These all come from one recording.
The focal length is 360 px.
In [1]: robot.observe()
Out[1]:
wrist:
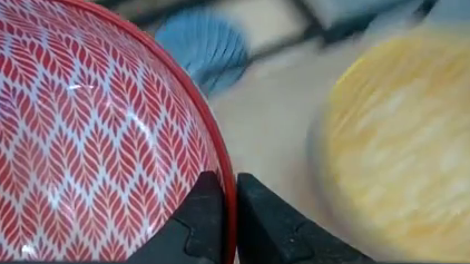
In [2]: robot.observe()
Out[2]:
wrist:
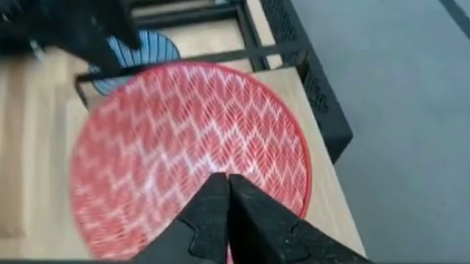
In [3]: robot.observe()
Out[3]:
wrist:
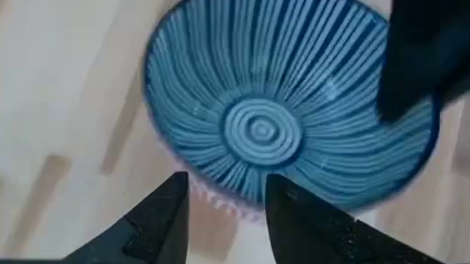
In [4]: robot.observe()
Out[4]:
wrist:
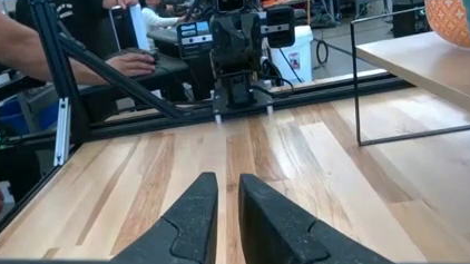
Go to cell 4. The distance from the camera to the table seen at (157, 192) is 52.1cm.
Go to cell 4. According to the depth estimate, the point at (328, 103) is 74.6cm from the camera.
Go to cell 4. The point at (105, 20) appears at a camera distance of 193.9cm.
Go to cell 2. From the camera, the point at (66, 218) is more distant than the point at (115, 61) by 15.3cm.
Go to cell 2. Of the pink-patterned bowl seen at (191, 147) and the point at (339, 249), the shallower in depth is the point at (339, 249).
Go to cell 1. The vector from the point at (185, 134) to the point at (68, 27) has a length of 5.6cm.
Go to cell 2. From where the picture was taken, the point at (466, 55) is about 176.8cm away.
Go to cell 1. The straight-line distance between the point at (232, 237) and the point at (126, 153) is 6.6cm.
